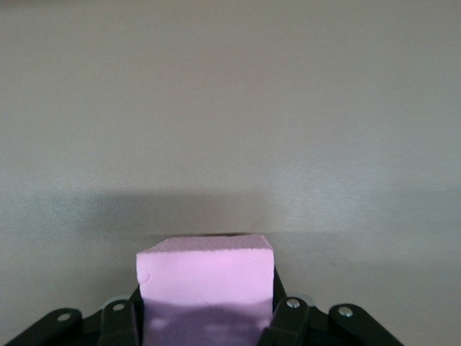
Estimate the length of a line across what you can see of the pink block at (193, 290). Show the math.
Real size ≈ 5.9 cm
Edge pixels: (140, 290), (272, 290)
Apparent size = 272 − 140 = 132 px
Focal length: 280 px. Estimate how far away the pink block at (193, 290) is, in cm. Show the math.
Distance = focal length × real size / apparent size = 280 × 5.9 / 132 = 12.5 cm
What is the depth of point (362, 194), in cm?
20.6
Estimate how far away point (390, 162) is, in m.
0.208
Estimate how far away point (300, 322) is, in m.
0.100
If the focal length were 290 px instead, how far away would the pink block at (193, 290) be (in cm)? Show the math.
Distance = focal length × real size / apparent size = 290 × 5.9 / 132 = 13.0 cm
